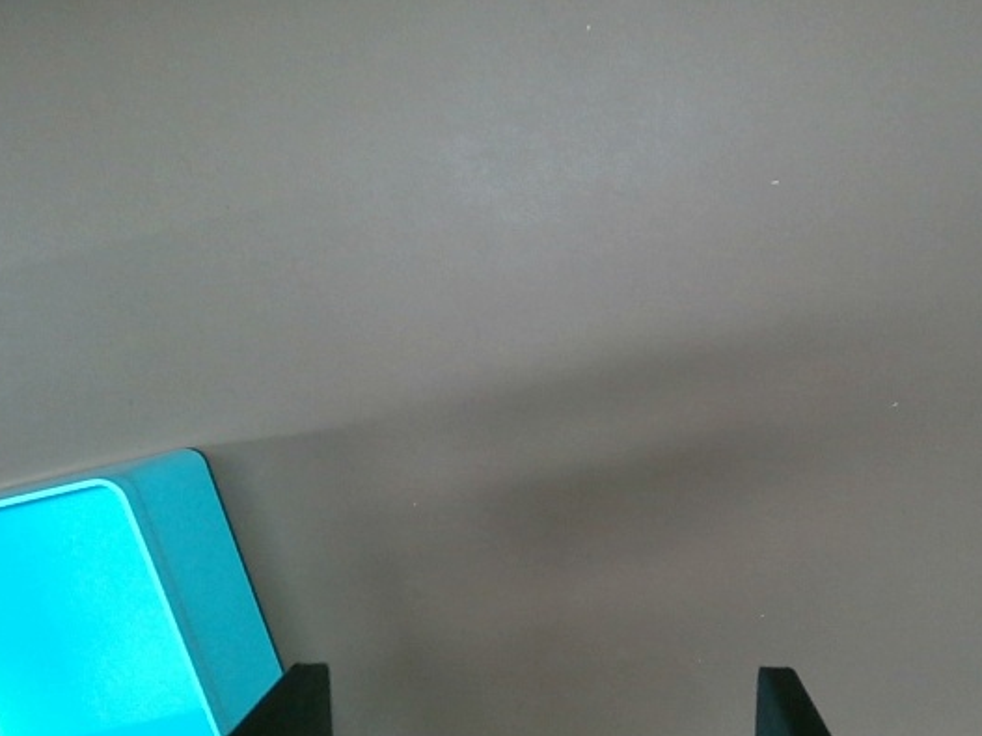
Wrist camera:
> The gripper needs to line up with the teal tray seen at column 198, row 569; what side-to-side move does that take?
24.2 cm to the left
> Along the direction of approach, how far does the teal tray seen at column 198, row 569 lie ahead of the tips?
28.8 cm
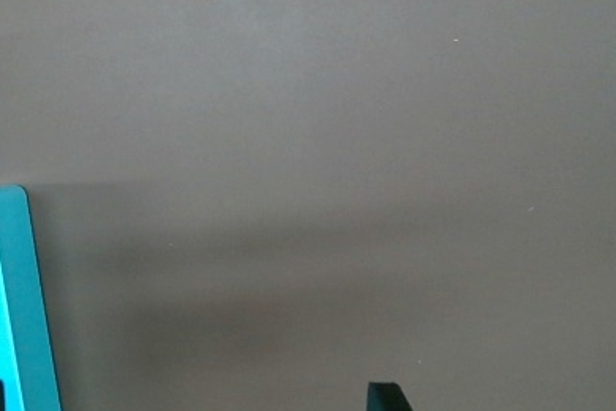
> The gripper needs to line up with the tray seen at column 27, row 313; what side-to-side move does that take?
16.9 cm to the left
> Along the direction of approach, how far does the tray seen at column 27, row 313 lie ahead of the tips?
37.4 cm
